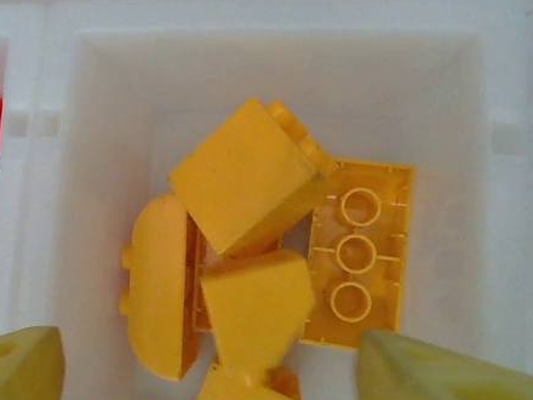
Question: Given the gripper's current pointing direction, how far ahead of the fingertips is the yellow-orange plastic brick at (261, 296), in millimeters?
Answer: 40 mm

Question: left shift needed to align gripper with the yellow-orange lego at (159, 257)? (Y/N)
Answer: Y

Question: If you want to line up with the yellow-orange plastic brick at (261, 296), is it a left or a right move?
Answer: right

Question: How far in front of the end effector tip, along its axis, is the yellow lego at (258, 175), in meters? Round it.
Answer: 0.05 m

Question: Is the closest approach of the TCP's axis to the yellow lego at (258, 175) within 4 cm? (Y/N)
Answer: Y

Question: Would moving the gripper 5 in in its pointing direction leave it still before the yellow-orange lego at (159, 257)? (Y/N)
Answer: N

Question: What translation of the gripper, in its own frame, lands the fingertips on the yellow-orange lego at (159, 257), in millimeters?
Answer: left 17 mm, down 20 mm, forward 60 mm

